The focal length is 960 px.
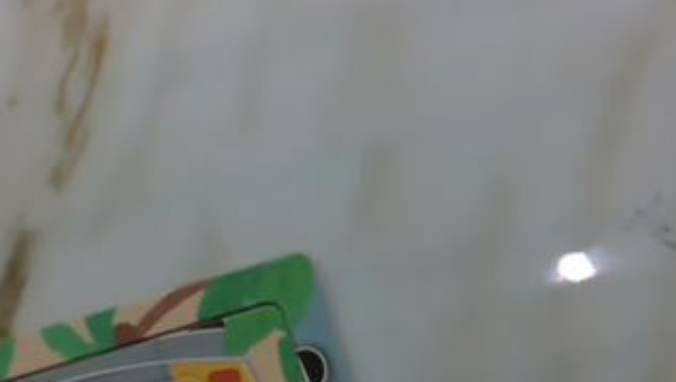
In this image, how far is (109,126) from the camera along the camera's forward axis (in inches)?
11.80

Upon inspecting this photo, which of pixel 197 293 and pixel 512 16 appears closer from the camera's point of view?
pixel 197 293

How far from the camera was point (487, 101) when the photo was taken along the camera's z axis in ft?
1.03

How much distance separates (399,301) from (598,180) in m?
0.07

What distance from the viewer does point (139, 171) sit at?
29.8cm

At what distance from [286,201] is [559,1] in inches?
4.31

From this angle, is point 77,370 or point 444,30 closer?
point 77,370

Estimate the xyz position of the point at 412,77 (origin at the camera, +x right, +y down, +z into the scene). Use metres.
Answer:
(0.023, -0.036, 0.313)

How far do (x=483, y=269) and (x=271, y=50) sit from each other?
0.10 m

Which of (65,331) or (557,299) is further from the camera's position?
(557,299)

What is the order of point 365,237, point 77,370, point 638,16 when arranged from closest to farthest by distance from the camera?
1. point 77,370
2. point 365,237
3. point 638,16

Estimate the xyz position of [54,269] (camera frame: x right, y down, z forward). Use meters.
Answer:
(-0.088, 0.024, 0.290)

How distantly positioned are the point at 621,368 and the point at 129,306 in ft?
0.50

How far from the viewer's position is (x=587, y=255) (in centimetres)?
31.1

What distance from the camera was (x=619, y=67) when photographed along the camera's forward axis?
0.32m

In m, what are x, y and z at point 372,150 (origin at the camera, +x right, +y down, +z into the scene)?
(0.011, -0.013, 0.308)

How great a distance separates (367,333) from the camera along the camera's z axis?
0.980 ft

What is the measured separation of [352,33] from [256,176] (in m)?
0.06

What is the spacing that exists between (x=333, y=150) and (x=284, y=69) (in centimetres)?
3.0

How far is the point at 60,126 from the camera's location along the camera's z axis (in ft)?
0.98

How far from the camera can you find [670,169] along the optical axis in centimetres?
31.9

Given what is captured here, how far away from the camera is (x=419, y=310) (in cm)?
30.2

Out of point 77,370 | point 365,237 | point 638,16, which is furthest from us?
point 638,16
